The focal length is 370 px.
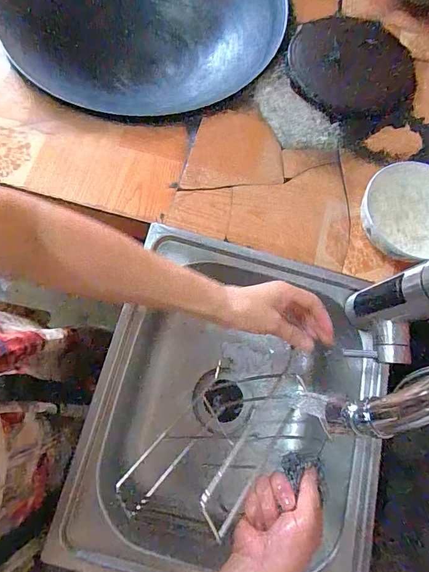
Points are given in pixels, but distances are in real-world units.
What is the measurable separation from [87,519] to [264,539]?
22.1 centimetres

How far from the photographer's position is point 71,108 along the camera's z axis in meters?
0.609

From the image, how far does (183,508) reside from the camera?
1.642 feet

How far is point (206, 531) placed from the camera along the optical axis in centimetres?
48.9

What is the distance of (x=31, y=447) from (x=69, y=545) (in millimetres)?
134

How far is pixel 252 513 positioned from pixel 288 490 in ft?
0.148

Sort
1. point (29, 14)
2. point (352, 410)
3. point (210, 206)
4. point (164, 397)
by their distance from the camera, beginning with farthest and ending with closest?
point (29, 14) → point (164, 397) → point (210, 206) → point (352, 410)

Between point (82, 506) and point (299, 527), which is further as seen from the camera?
point (82, 506)

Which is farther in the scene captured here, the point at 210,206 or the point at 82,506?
the point at 210,206

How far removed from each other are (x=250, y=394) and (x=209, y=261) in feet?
0.861

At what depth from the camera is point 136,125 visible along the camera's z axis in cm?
61.1

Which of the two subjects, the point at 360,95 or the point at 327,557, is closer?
the point at 327,557

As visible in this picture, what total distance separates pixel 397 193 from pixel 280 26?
41.6 cm

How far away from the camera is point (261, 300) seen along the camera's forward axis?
0.419 m

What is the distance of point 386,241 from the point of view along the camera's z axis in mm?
529

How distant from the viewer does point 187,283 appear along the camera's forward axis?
0.390 m

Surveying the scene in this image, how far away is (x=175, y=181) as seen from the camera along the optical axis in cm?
59.3

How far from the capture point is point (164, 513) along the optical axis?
49.4cm

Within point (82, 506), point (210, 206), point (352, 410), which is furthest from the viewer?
point (210, 206)

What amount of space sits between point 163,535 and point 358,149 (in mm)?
636

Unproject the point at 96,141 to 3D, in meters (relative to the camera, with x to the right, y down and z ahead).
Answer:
(-0.198, -0.244, 0.603)

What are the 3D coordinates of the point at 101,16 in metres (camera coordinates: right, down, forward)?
(-0.257, -0.612, 0.797)

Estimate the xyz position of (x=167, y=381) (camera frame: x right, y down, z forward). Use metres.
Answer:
(-0.085, 0.168, 0.663)
